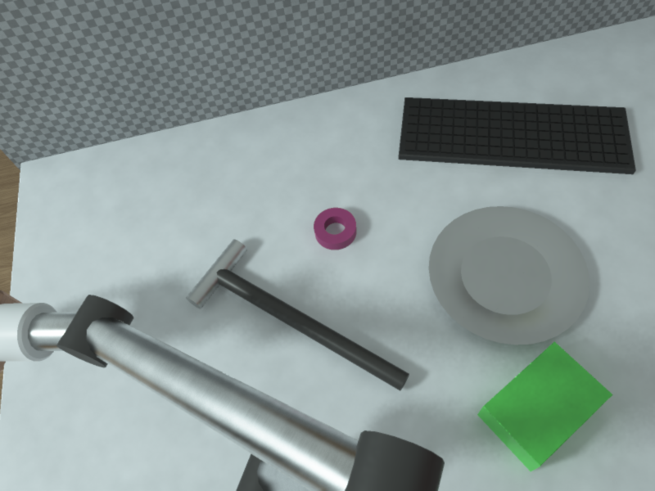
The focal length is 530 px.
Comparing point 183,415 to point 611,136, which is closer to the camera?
point 183,415

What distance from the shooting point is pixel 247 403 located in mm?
403

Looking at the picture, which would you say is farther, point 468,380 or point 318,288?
point 318,288

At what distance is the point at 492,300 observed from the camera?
0.732 meters

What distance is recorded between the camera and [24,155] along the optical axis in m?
0.927

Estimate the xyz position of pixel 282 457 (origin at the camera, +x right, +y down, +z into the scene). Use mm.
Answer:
(-31, 144, 364)

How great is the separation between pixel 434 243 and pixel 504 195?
0.485ft

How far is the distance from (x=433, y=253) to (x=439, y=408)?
0.707 ft

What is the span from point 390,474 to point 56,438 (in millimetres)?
553

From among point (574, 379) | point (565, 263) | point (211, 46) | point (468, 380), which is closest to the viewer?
point (574, 379)

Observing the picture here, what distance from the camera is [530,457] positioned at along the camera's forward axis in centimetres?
59.5

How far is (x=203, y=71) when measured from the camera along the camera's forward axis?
2.841 feet

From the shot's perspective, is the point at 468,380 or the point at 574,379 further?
the point at 468,380

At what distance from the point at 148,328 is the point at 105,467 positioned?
18.5 centimetres

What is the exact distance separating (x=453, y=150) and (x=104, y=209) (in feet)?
1.880

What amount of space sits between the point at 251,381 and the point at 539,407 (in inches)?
14.02

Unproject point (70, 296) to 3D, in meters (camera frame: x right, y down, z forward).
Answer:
(-0.382, 0.076, 0.795)

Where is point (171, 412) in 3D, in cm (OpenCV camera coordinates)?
(-20.3, 21.8, 69.5)

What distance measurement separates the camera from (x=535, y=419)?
0.612 meters

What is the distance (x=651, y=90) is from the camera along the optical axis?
0.902m

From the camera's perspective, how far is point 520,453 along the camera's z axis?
24.25 inches

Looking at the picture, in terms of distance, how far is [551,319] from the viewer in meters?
0.704

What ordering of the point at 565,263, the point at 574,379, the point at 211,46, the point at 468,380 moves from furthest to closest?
the point at 211,46
the point at 565,263
the point at 468,380
the point at 574,379
